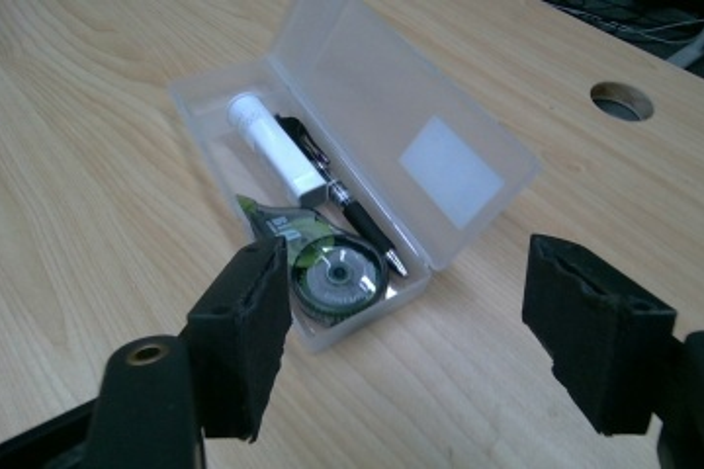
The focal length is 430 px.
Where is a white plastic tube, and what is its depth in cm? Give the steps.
Location: (251, 120)
Edge pixels: (266, 159), (291, 140)
Span in pixels = √((291 − 266)² + (159 − 140)²) = 31 px
True span ≈ 1.9 cm
Depth = focal length × true span / span in pixels = 430 × 1.9 / 31 = 26.4 cm
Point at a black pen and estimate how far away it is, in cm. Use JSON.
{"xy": [354, 213], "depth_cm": 24.2}
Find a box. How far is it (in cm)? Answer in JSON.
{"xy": [433, 167], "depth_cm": 22.3}
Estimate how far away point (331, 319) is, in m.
0.209
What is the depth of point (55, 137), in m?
0.276
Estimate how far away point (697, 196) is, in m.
0.281
